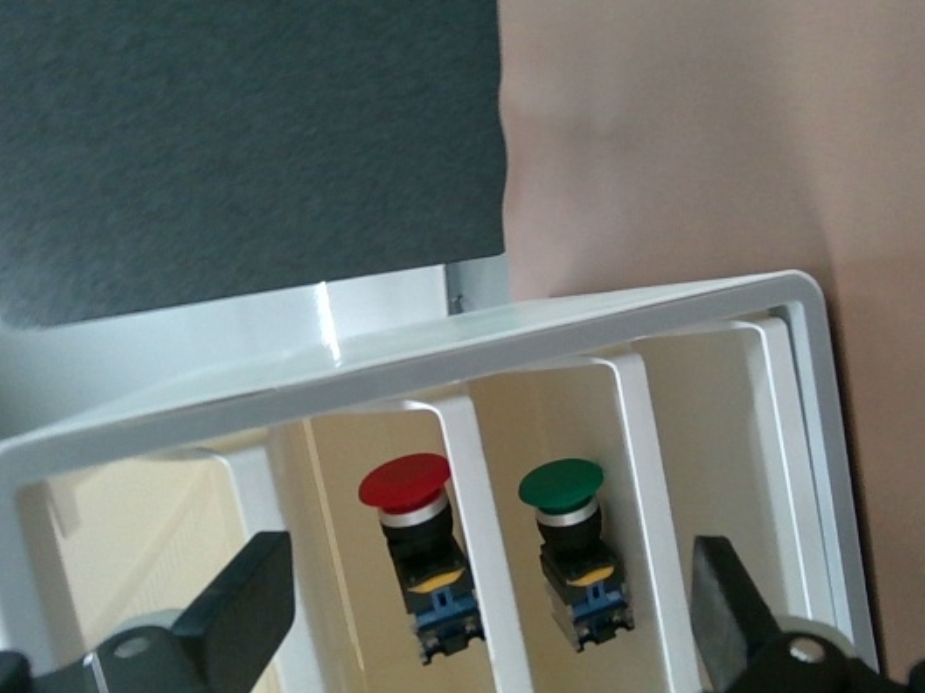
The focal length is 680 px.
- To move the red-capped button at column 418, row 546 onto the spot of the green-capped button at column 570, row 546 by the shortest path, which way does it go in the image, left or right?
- Right
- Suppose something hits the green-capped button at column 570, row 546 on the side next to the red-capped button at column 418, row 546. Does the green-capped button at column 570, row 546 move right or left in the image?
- Right
